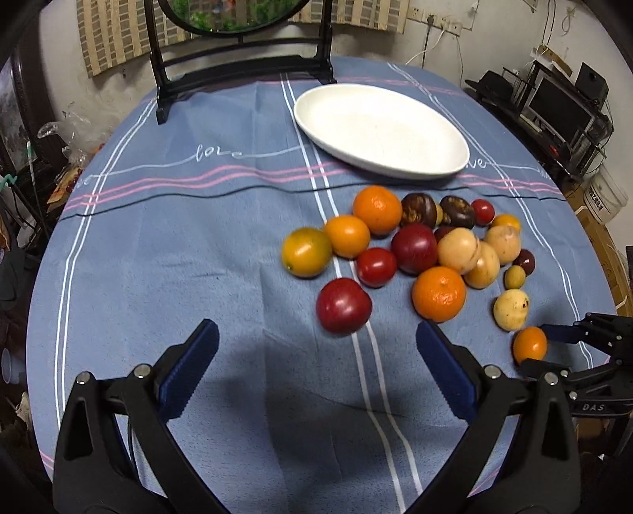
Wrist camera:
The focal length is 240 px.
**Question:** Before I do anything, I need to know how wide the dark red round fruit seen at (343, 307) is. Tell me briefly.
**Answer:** About 1.4 inches, judging by the image.

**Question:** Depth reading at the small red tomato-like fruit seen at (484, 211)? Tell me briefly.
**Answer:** Roughly 8.8 inches from the viewpoint.

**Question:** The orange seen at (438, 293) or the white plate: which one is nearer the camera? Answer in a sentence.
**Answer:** It looks like the orange is nearer.

